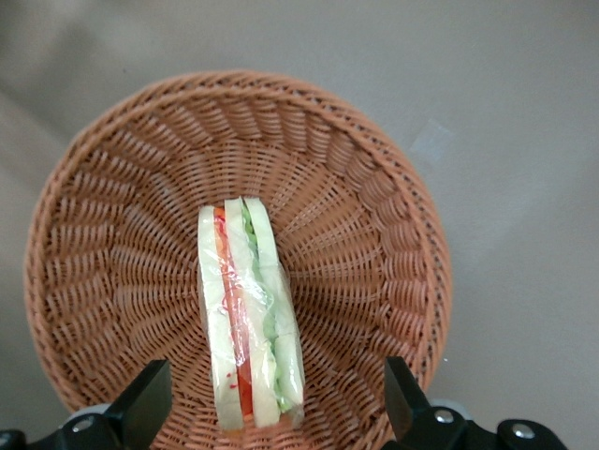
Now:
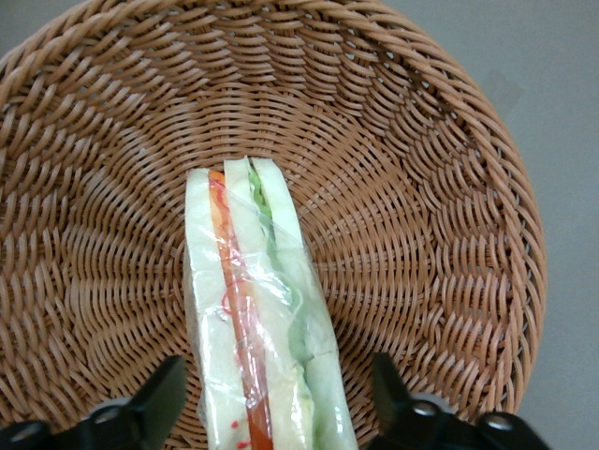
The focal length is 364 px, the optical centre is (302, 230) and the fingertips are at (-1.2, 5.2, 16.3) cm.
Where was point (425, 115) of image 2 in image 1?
[366, 166]
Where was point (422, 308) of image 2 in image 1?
[375, 304]
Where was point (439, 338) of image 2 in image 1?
[386, 326]
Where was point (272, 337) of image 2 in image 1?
[252, 324]
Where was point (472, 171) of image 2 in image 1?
[399, 206]
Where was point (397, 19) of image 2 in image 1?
[342, 104]
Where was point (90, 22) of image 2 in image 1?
[132, 113]
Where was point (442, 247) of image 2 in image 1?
[388, 259]
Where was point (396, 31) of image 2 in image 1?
[341, 113]
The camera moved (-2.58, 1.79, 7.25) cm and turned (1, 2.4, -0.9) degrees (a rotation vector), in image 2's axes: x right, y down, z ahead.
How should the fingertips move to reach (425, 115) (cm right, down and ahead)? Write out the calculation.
In image 1: (366, 166)
Lens distortion: small
Corrected for the turn = (366, 166) rotated by (-1, -2.4, 0.9) degrees = (351, 174)
Disparity in x = 351 − 425 = -74 px
Pixels from centre = 351 − 302 = 49 px
Depth = (focal length × move right − pixels from centre × move ahead) / disparity = (364 × (-2.58) − 49 × 7.25) / (-74) = (-939.12 − 355.25) / (-74) = -1294.37 / (-74) = 17.5 cm
Right of the camera = (x − centre x) × depth / focal length = (425 − 302) × 17.5 / 364 = 5.9 cm
Down from the camera = (y − centre y) × depth / focal length = (115 − 230) × 17.5 / 364 = -5.5 cm
Offset = (right, down, depth) − fingertips = (5.9, -5.5, 17.5) − (-1.2, 5.2, 16.3) = (7.1, -10.7, 1.2) cm
If I closed now, would that point be between the fingertips? no
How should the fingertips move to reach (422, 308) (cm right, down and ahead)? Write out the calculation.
In image 1: (375, 304)
Lens distortion: small
Corrected for the turn = (375, 304) rotated by (-1, -2.4, 0.9) degrees = (358, 311)
Disparity in x = 358 − 422 = -64 px
Pixels from centre = 358 − 302 = 56 px
Depth = (focal length × move right − pixels from centre × move ahead) / disparity = (364 × (-2.58) − 56 × 7.25) / (-64) = (-939.12 − 406) / (-64) = -1345.12 / (-64) = 21.0 cm
Right of the camera = (x − centre x) × depth / focal length = (422 − 302) × 21.0 / 364 = 6.9 cm
Down from the camera = (y − centre y) × depth / focal length = (308 − 230) × 21.0 / 364 = 4.5 cm
Offset = (right, down, depth) − fingertips = (6.9, 4.5, 21.0) − (-1.2, 5.2, 16.3) = (8.1, -0.7, 4.7) cm
If I closed now, would that point be between the fingertips? no
